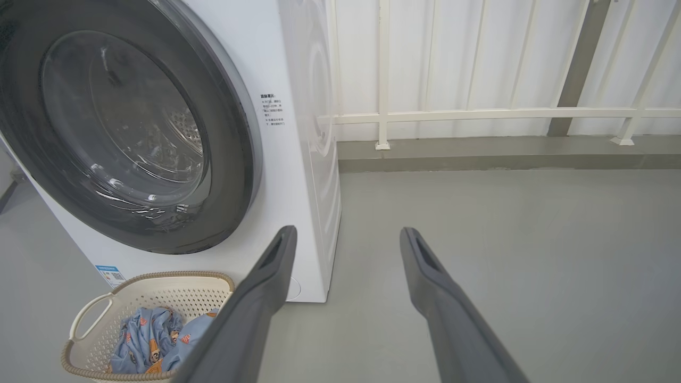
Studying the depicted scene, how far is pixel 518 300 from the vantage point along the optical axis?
59.5 centimetres

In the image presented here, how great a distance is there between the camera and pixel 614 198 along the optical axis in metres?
0.890

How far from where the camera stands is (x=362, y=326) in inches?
22.80

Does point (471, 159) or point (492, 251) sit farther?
point (471, 159)

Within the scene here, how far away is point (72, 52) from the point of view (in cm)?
38.7

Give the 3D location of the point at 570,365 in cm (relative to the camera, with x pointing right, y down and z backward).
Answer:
(43.2, 33.0, -46.5)

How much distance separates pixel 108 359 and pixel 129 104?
49.8 cm

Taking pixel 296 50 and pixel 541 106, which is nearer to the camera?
pixel 296 50

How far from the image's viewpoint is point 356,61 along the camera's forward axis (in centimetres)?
112.2

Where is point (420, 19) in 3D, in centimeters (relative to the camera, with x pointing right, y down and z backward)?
(32.0, -66.9, -103.0)

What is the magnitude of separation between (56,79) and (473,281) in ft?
3.053

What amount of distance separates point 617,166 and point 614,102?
0.882 feet

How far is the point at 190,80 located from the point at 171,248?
33.6cm

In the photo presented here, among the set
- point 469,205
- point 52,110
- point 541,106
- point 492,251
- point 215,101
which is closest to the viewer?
point 215,101

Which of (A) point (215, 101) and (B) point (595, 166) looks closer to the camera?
(A) point (215, 101)

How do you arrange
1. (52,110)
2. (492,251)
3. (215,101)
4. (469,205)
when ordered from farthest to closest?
1. (469,205)
2. (492,251)
3. (52,110)
4. (215,101)

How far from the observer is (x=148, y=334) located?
521mm

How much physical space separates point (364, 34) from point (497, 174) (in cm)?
80.6

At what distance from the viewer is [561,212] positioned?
85.4 cm

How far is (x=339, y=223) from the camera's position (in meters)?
0.887

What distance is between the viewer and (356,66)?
3.712ft

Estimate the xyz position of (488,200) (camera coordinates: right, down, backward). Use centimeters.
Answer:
(54.9, 4.1, -96.3)

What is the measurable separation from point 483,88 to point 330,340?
1.142 metres
